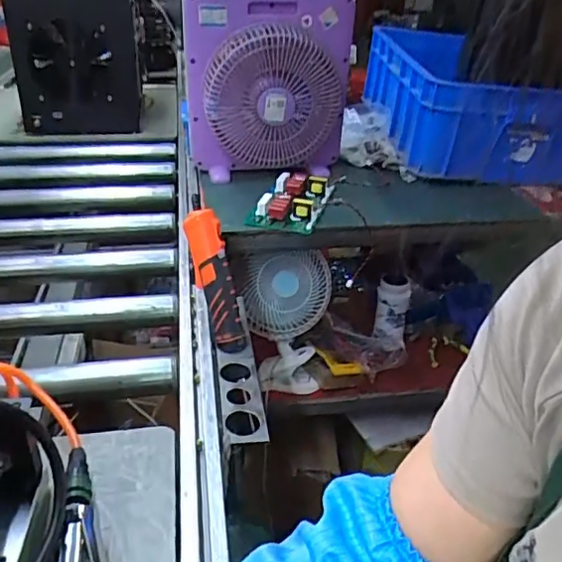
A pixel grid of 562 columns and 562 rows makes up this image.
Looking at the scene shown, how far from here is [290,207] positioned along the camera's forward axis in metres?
0.95

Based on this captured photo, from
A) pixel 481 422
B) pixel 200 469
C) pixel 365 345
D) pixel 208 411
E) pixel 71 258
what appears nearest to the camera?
pixel 481 422

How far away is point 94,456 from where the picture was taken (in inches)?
21.78

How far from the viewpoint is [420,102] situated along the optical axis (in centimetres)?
109.4

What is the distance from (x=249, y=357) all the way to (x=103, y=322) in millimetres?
231

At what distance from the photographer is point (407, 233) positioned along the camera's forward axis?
1.01 metres

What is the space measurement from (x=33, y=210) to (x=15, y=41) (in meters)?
0.42

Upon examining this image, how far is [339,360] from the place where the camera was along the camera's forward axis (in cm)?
114.9

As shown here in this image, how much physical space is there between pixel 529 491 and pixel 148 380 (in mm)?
510

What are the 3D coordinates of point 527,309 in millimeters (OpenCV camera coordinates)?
(118, 14, 266)

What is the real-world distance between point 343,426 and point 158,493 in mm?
891

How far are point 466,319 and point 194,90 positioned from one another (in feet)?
2.74

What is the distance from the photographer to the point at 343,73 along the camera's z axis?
3.635 ft

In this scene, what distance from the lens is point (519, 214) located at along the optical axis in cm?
117.1

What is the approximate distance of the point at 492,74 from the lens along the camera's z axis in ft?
3.40

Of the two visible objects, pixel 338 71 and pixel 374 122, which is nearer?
pixel 338 71

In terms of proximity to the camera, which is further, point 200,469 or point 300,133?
point 300,133

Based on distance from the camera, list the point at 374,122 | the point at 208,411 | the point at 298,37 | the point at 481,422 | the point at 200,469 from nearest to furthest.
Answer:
the point at 481,422 → the point at 200,469 → the point at 208,411 → the point at 298,37 → the point at 374,122

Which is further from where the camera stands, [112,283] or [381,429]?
[381,429]

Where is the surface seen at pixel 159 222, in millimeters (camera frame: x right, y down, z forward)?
(-230, -110, 1047)

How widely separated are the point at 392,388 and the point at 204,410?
27.86 inches

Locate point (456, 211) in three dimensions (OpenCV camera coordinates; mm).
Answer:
(345, -136, 1091)

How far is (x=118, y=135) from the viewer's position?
1354 mm
